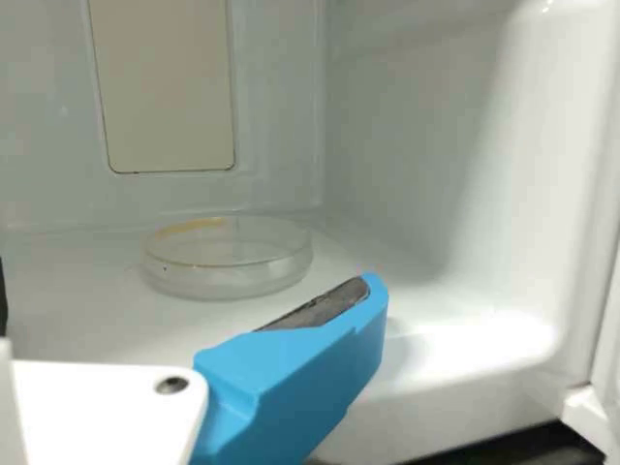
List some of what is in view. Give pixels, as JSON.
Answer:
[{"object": "petri dish", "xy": [229, 266]}]

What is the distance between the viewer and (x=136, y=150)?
1.120ft

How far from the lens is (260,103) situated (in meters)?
0.356

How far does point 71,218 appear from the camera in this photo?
339 millimetres

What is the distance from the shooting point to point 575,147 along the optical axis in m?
0.149

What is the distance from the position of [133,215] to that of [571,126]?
1.009ft

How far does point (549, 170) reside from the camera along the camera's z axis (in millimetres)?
159

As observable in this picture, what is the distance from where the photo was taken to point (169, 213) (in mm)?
359

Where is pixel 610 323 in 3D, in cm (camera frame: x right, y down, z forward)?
(10.8, 3.3, 15.7)

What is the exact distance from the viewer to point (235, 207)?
375 millimetres

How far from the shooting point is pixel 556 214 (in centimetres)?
15.8

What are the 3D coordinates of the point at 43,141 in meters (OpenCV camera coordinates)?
(-0.196, -0.066, 0.322)

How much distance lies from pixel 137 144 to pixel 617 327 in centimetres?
32.2

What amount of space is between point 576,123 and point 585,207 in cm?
2.9
